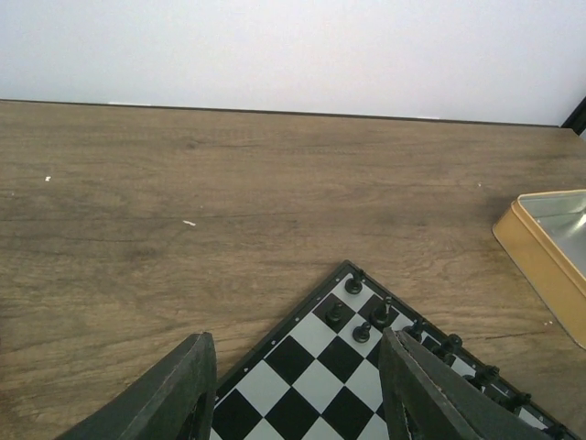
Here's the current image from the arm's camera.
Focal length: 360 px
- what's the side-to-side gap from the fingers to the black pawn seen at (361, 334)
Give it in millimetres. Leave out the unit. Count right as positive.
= +58
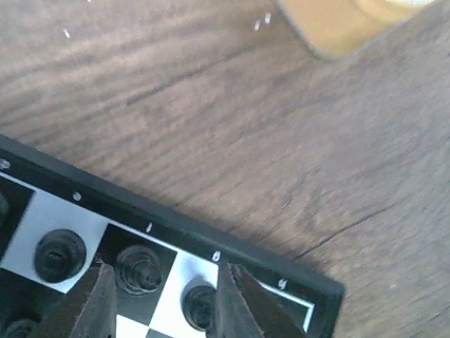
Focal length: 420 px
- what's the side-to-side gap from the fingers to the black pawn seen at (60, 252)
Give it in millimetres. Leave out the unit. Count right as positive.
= -40
